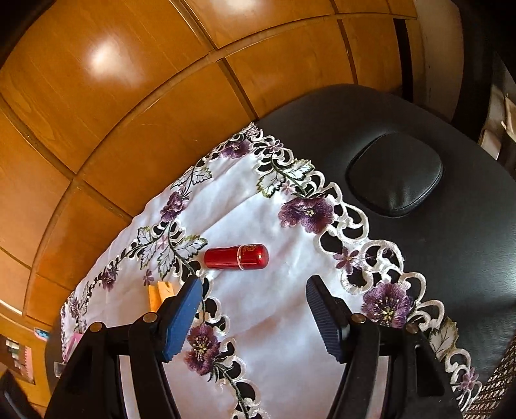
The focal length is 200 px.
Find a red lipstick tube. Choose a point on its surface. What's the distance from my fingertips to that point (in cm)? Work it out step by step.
Where the fingertips would meet: pixel (255, 279), depth ~ 12.9 cm
Red lipstick tube: pixel (244, 256), depth ~ 19.4 cm
Ahead = object depth - fingertip depth = 19.4 - 12.9 = 6.5 cm
Right of the fingertips ~ -1.0 cm
Down from the fingertips ~ -0.6 cm
Total distance = sqrt(ahead**2 + right**2 + down**2) = sqrt(6.5**2 + (-1.0)**2 + (-0.6)**2) = 6.6 cm
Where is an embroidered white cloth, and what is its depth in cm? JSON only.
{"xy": [264, 363], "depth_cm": 15.1}
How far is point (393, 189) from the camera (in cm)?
18.4
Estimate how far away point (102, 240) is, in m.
0.41
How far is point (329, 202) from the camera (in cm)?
20.4
